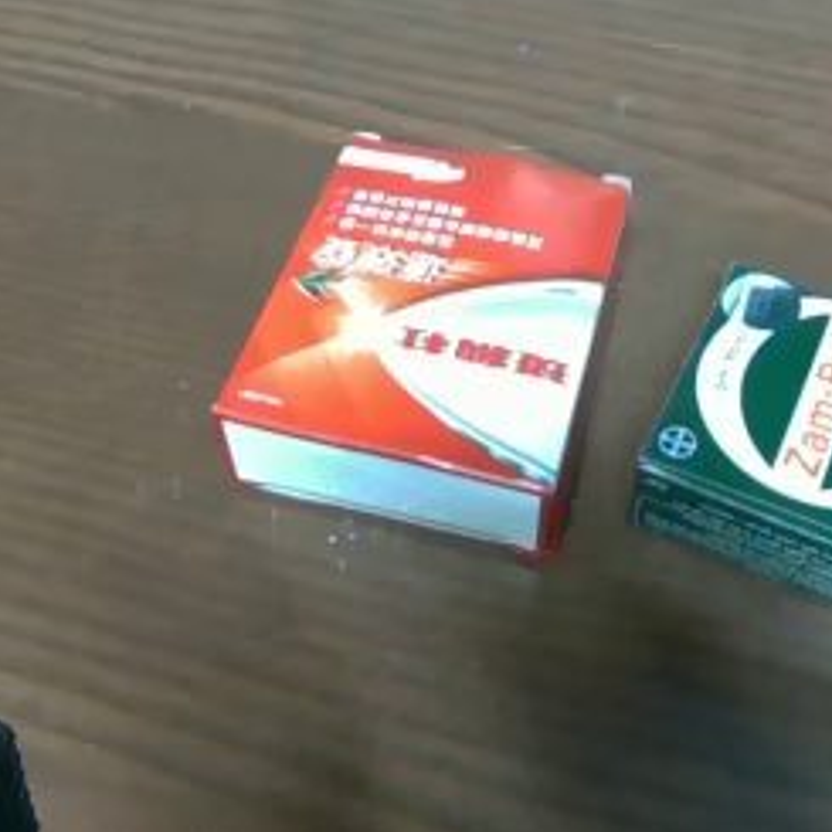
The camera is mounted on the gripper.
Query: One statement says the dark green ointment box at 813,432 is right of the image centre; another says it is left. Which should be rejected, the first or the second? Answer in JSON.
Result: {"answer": "the second"}
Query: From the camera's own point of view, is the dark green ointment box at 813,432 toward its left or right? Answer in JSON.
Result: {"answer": "right"}
